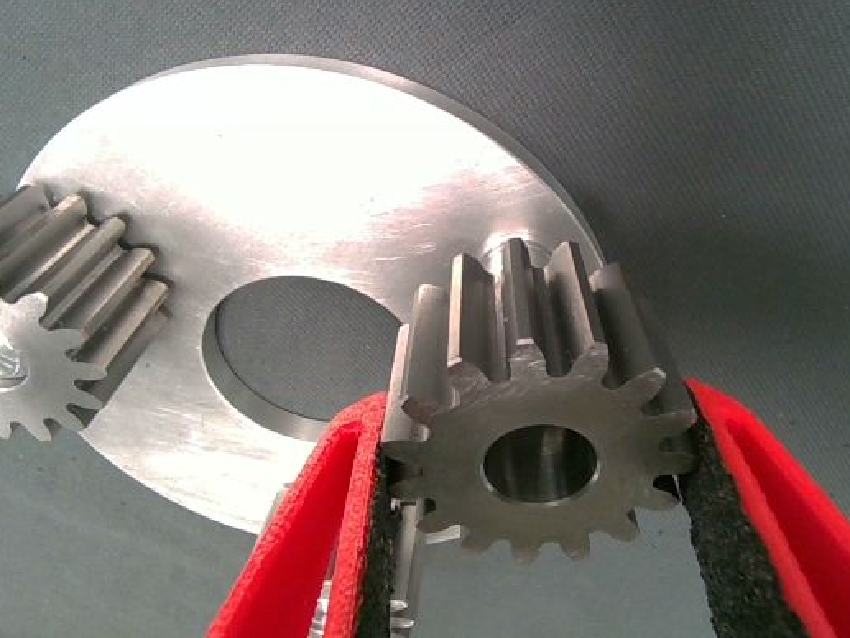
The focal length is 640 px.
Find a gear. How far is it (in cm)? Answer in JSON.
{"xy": [56, 313], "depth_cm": 10.8}
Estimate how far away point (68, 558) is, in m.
0.204
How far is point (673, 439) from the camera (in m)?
0.084
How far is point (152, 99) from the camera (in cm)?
11.4
